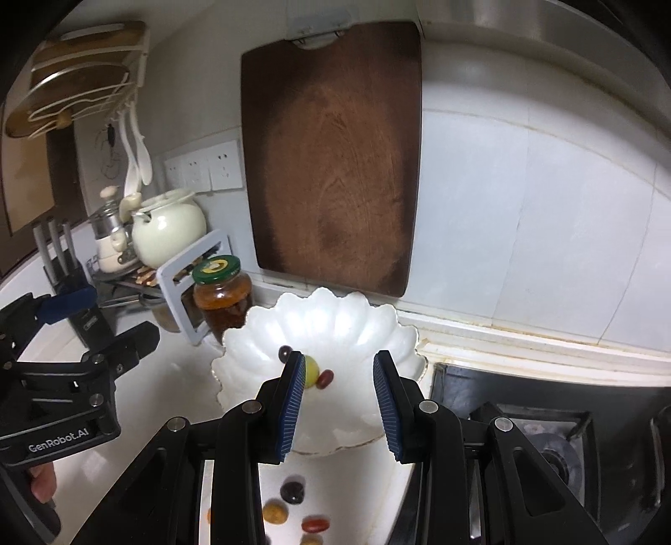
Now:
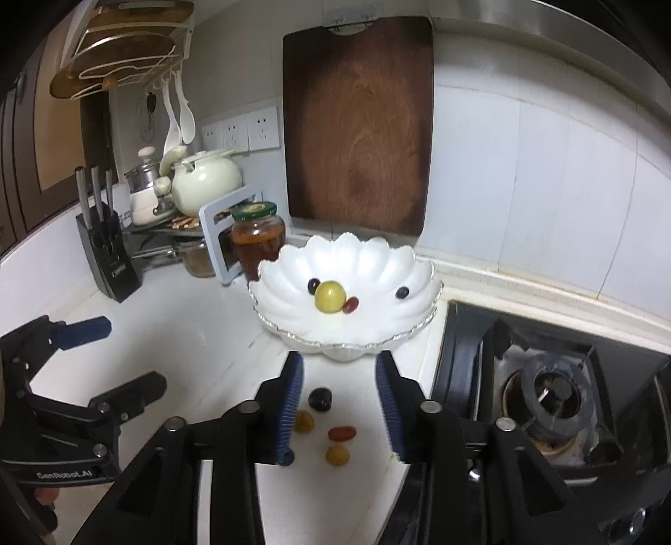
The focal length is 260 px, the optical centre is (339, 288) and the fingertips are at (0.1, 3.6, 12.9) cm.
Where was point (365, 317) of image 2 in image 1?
[340, 393]
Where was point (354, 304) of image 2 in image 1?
[328, 377]
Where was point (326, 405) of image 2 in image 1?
[297, 499]
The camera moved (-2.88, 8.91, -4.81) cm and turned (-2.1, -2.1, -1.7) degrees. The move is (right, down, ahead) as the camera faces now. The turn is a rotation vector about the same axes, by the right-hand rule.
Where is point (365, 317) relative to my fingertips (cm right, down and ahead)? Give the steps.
Match in image 1: (340, 393)
Lens distortion: too large to triangulate
Estimated depth ~ 39.2 cm
Right of the camera = (x - centre x) * depth / focal length = (365 - 339) * 39.2 / 260 = 3.9 cm
Down from the camera = (y - centre y) * depth / focal length = (317 - 288) * 39.2 / 260 = 4.4 cm
From the fingertips = (right, down, depth) - fingertips = (3.9, 4.4, 39.2) - (0.1, 3.6, 12.9) = (3.8, 0.8, 26.3) cm
Is that point where the fingertips would close? no
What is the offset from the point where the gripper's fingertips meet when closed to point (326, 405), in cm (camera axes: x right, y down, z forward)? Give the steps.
Match in image 1: (297, 499)
Lens distortion: too large to triangulate
Estimated depth ~ 26.1 cm
Right of the camera ~ -1.4 cm
Down from the camera ~ 12.7 cm
From the fingertips = (right, down, depth) - fingertips = (-1.4, 12.7, 26.1) - (0.1, 3.6, 12.9) = (-1.5, 9.1, 13.2) cm
Is that point where the fingertips would close? no
